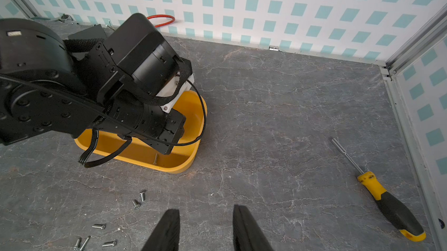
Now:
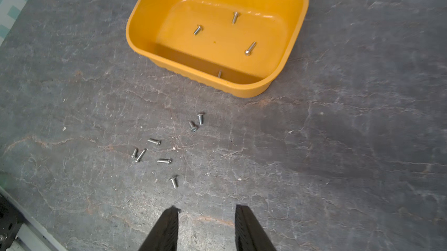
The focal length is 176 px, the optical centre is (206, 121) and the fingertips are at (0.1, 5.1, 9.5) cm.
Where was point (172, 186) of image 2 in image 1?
out of view
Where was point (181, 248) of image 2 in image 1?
out of view
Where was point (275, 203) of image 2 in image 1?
out of view
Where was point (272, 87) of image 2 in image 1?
[196, 162]
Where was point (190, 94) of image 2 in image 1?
[133, 175]
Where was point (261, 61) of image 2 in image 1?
[186, 144]
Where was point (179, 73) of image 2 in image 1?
[122, 160]
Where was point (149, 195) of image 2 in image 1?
out of view
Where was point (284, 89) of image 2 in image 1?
[204, 162]
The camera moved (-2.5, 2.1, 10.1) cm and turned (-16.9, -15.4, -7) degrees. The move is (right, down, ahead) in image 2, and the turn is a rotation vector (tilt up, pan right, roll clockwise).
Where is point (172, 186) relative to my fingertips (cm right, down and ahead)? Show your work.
Same point in image 1: out of view, so can't triangulate
Estimated depth ≈ 27.1 cm
Right of the camera ≈ -5.2 cm
Down from the camera ≈ 9.3 cm
Offset = (right, down, depth) - fingertips = (-5.2, 9.3, 27.1) - (0.1, 5.1, 9.5) = (-5.3, 4.2, 17.6) cm
If I closed now, would that point be between the fingertips? no
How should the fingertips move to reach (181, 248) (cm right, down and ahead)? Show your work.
Same point in image 1: out of view, so can't triangulate
Estimated depth ≈ 24.7 cm
Right of the camera ≈ -3.5 cm
Down from the camera ≈ 16.7 cm
Offset = (right, down, depth) - fingertips = (-3.5, 16.7, 24.7) - (0.1, 5.1, 9.5) = (-3.6, 11.6, 15.2) cm
If I closed now, would that point be between the fingertips? no
